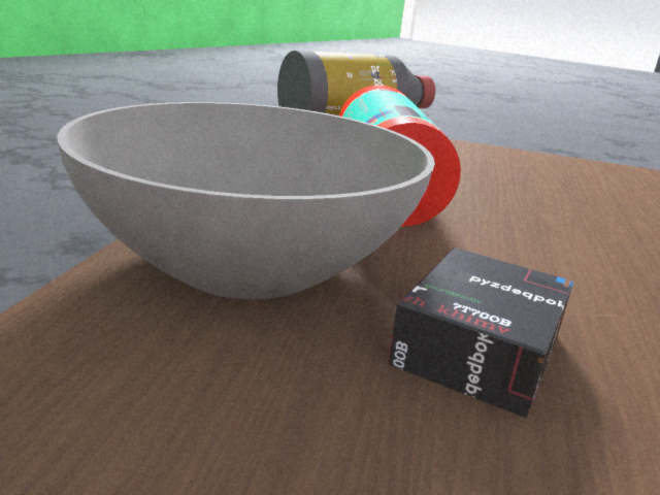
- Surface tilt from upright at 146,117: 8 degrees
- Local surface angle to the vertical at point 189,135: 23 degrees
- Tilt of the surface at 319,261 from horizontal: 54 degrees
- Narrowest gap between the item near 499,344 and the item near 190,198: 19 millimetres
